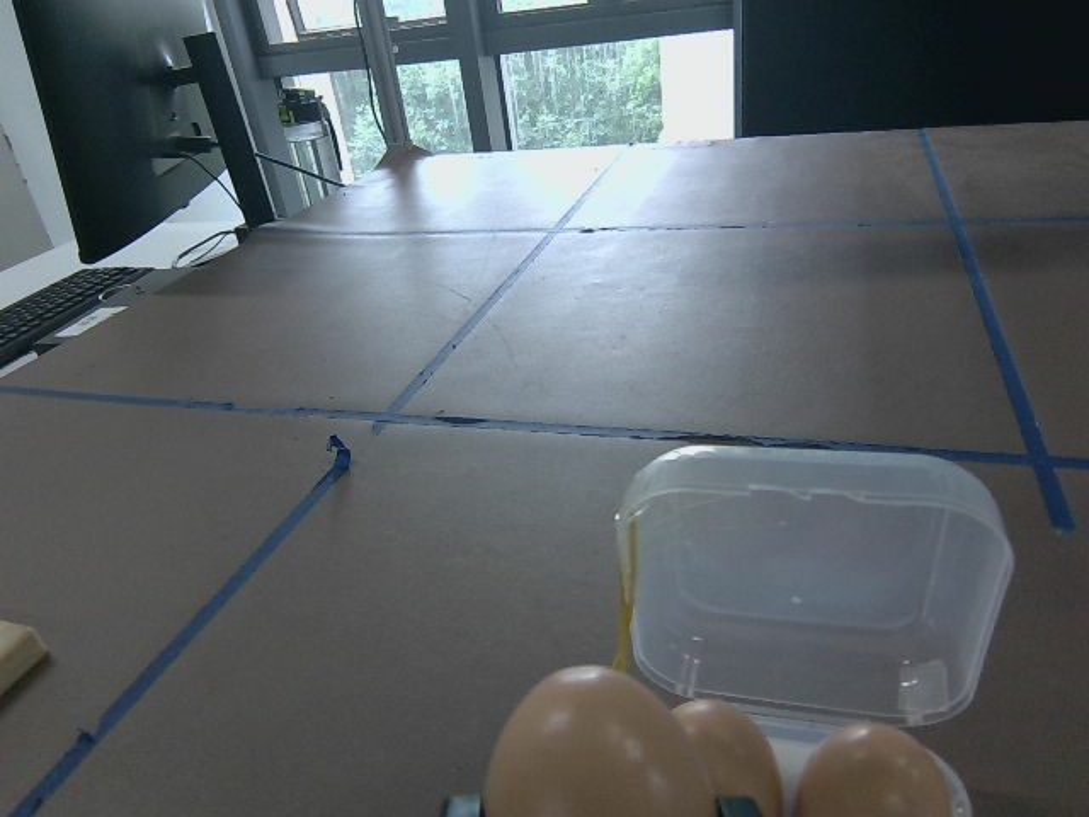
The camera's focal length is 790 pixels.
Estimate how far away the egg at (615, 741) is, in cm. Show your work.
True span ≈ 3.8 cm
Endpoints: (497, 741), (689, 741)
Span in the image = 689 - 497 = 192 px
Depth = focal length * true span / span in the image = 790 * 3.8 / 192 = 15.6 cm
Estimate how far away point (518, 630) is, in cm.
36.5
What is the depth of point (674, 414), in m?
0.515
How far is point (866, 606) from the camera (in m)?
0.244
